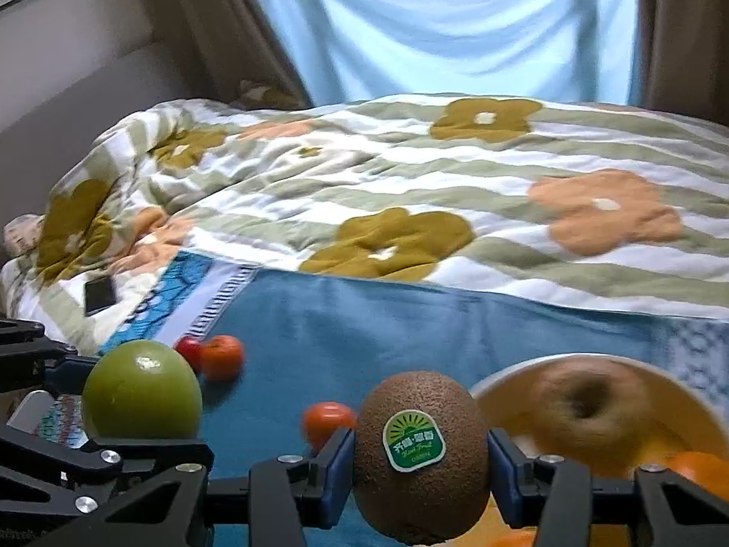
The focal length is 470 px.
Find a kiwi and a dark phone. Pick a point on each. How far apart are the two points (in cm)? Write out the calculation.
Kiwi: at (420, 453), depth ≈ 12.4 cm
Dark phone: at (99, 296), depth ≈ 85.0 cm
Offset in the image plane ≈ 70.6 cm
Depth offset = 85.0 − 12.4 = 72.6 cm
Straight-line distance = √(offset in the image plane² + depth offset²) = √(70.6² + 72.6²) = 101.3 cm
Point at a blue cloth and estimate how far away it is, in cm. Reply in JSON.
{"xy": [410, 331], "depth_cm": 38.3}
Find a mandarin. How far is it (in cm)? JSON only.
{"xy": [221, 355], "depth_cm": 36.2}
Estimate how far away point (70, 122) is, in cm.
106.9
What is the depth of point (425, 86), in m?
1.498
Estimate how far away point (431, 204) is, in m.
0.856
